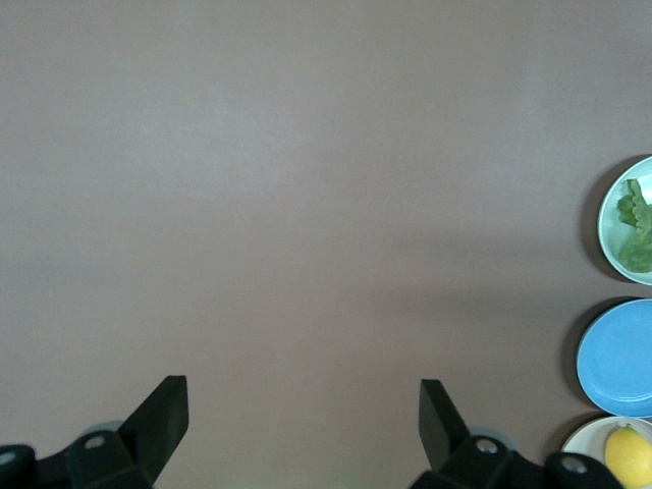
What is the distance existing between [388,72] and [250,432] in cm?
62.0

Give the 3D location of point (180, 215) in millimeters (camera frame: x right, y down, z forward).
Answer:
(-232, -52, 616)

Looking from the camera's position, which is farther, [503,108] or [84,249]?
[84,249]

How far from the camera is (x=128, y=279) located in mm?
634

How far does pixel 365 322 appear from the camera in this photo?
63.6cm

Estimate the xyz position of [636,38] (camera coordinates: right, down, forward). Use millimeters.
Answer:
(438, -301, 561)

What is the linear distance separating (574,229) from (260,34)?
55.7 cm

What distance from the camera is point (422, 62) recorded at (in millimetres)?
573

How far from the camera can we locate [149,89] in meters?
0.588

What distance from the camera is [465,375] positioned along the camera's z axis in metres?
0.645

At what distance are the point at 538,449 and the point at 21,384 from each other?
88.3 cm

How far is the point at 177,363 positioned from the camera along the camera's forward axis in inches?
25.74

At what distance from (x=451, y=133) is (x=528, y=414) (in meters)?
0.475

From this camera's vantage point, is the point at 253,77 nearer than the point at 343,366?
Yes

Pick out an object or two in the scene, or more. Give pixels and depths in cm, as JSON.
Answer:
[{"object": "lemon", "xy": [630, 455], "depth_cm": 63.3}, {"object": "lettuce", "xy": [637, 226], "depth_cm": 59.4}]

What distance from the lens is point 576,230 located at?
23.81 inches

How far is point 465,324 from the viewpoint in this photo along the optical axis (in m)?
0.632
